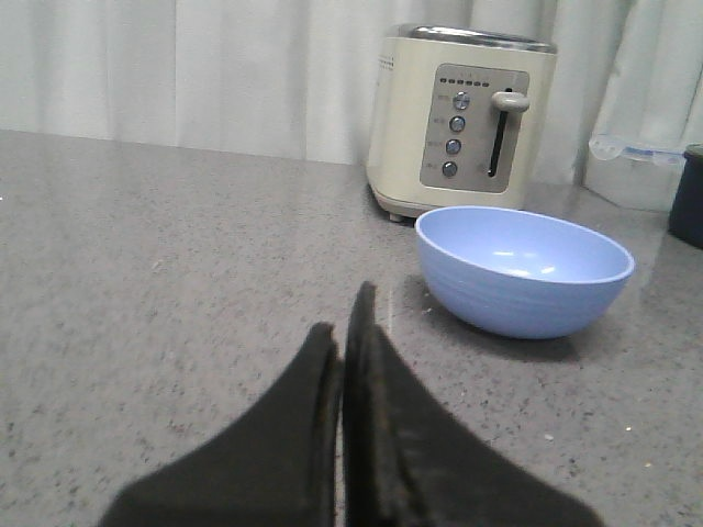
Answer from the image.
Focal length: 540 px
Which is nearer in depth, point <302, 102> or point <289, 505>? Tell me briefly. Point <289, 505>, by the look of it.
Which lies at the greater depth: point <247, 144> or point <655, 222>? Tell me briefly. Point <247, 144>, I'd say.
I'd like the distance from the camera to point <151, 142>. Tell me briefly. The camera is 75.0 cm from point <151, 142>.
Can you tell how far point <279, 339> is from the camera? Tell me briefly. 31.0 cm.
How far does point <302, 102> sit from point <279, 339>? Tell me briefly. The distance is about 49.4 cm.
